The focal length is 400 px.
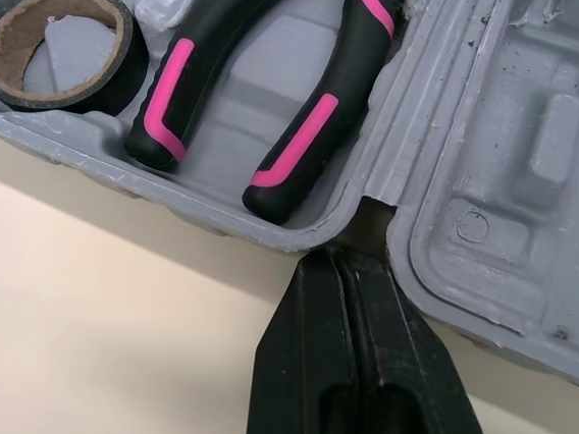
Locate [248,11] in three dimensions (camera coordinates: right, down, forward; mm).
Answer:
(-11, -56, 110)

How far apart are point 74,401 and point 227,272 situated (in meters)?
0.047

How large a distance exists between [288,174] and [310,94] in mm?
30

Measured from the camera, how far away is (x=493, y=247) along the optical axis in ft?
0.308

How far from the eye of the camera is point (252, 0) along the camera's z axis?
109 millimetres

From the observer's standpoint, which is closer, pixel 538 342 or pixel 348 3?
pixel 538 342

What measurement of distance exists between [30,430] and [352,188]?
9.2cm

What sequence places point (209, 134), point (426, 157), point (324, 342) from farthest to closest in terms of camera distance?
point (209, 134) > point (426, 157) > point (324, 342)

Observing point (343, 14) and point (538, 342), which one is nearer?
point (538, 342)

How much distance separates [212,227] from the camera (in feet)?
0.320

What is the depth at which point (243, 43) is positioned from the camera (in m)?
0.113

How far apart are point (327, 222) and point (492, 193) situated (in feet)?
0.148

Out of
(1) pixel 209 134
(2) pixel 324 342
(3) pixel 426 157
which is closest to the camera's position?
(2) pixel 324 342

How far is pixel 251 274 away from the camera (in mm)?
102

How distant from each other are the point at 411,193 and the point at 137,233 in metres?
0.071

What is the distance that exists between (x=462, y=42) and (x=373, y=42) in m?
0.021

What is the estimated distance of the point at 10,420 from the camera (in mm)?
94

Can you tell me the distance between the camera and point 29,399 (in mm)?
95

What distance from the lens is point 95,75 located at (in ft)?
0.343

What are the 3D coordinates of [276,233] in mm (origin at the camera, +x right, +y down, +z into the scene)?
(-3, 3, 82)

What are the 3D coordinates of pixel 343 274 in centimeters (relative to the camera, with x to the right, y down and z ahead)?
(1.1, 1.2, 8.5)

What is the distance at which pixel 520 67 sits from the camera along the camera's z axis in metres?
0.106
